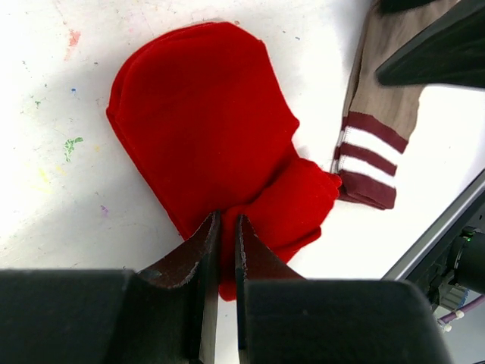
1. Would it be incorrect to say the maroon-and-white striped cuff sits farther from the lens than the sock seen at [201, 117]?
no
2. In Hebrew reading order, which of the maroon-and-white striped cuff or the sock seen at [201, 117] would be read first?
the maroon-and-white striped cuff
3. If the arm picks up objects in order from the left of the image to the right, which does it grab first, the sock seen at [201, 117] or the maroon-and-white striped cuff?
the sock
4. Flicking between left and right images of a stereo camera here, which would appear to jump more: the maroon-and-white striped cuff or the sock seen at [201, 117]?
the sock
